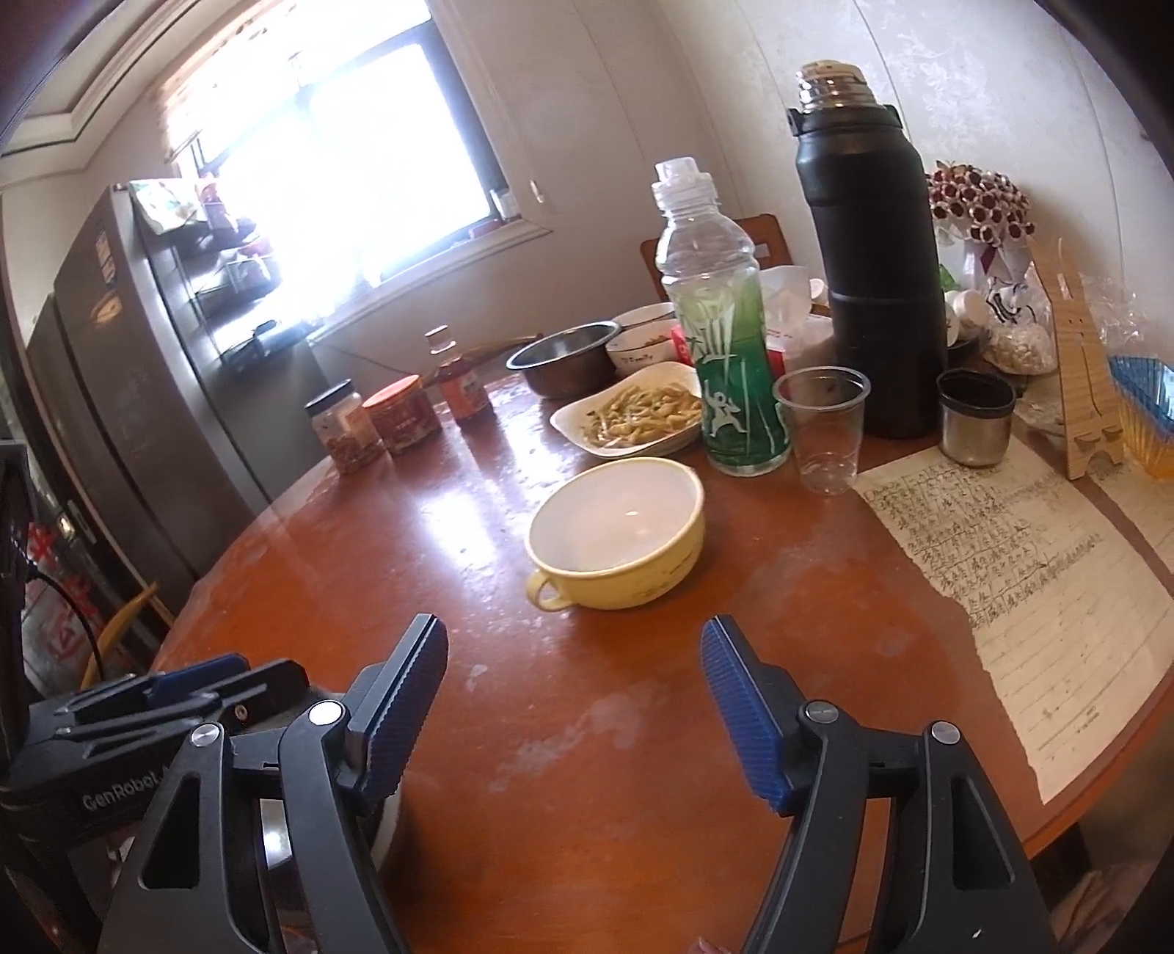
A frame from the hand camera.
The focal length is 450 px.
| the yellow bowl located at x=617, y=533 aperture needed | 11.2 centimetres |
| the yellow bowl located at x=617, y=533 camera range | 30.7 centimetres |
